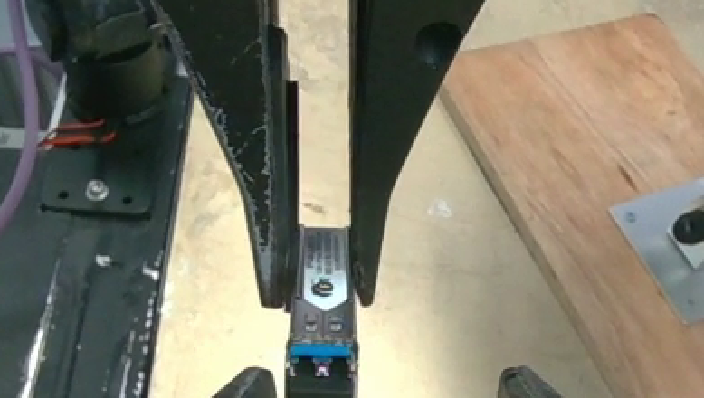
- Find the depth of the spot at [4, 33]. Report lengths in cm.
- 60 cm
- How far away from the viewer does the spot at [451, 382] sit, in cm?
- 48 cm
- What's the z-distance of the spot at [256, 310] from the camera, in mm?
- 492 mm
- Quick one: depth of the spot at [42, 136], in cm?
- 55 cm
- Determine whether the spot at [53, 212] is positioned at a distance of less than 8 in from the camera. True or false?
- false
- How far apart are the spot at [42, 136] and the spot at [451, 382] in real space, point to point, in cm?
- 32 cm
